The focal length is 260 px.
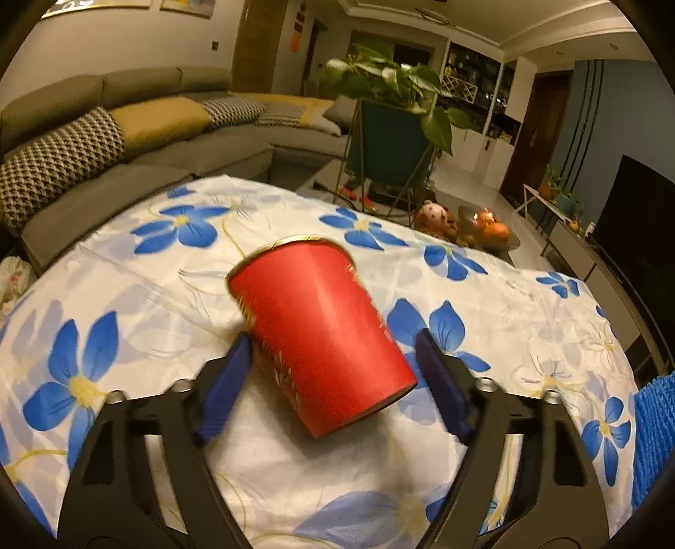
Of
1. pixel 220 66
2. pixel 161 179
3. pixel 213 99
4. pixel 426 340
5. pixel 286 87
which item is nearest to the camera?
pixel 426 340

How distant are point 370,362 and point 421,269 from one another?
0.175 m

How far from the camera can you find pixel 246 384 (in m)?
0.113

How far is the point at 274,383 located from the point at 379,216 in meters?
0.581

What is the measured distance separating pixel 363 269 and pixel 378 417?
0.434ft

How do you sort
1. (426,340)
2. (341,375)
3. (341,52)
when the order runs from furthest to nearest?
(341,52)
(426,340)
(341,375)

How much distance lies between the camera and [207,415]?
0.205 ft

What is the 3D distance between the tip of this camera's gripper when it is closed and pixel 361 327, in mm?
35

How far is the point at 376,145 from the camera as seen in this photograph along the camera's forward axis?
42.5 centimetres

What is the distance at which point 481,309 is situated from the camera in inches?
8.46

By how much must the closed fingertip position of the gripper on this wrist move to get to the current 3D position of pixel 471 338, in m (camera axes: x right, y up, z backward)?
(0.110, -0.020, -0.053)

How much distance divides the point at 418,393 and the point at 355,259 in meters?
0.131

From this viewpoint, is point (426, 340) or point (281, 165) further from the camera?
point (281, 165)

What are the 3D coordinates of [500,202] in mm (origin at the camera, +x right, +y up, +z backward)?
(2184, 904, -2829)

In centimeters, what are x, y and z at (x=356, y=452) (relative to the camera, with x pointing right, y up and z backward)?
(1.0, -8.8, -10.2)

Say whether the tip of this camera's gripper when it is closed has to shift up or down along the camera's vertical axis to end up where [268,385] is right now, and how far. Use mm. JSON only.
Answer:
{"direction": "down", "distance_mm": 22}

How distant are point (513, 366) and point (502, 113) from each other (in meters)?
4.730

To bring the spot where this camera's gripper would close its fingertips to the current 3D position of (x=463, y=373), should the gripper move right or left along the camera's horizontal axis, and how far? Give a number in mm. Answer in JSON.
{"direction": "right", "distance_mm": 47}

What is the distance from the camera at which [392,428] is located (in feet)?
0.380

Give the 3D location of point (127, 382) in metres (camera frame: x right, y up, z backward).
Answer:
(-0.104, -0.056, -0.087)

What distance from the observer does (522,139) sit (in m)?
2.858

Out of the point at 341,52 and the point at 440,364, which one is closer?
the point at 440,364

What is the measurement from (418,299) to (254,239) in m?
0.146

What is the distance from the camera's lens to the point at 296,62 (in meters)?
2.907

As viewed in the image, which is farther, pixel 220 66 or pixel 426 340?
pixel 220 66

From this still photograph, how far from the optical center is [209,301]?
142 millimetres

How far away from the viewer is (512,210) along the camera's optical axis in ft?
8.779
